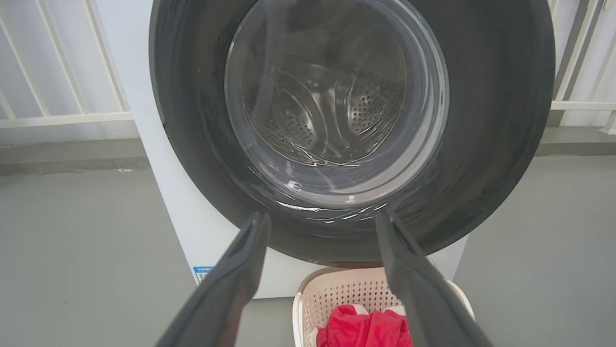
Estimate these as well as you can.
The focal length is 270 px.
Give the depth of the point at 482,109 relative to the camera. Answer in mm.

386 mm

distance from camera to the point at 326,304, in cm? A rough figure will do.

54 cm

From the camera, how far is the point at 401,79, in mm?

431 mm

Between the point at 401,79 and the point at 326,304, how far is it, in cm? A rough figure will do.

45 cm

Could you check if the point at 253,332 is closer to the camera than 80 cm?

yes

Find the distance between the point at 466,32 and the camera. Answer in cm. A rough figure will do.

35 cm

